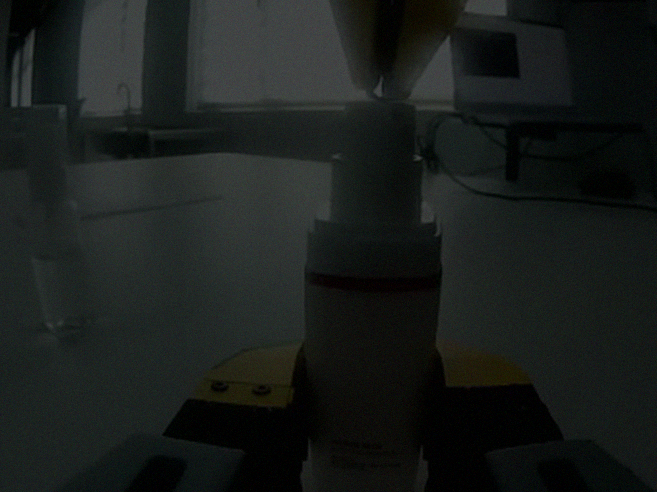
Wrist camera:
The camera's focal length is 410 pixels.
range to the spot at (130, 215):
490 millimetres
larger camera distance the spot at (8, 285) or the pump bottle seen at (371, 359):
the spot at (8, 285)
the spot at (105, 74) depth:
2659 millimetres
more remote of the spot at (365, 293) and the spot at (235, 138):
the spot at (235, 138)
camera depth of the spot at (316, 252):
85 millimetres
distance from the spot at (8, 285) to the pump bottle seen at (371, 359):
303 millimetres
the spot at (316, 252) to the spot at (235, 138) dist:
1911 millimetres
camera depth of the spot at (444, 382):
90 millimetres
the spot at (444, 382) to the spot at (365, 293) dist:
31 millimetres
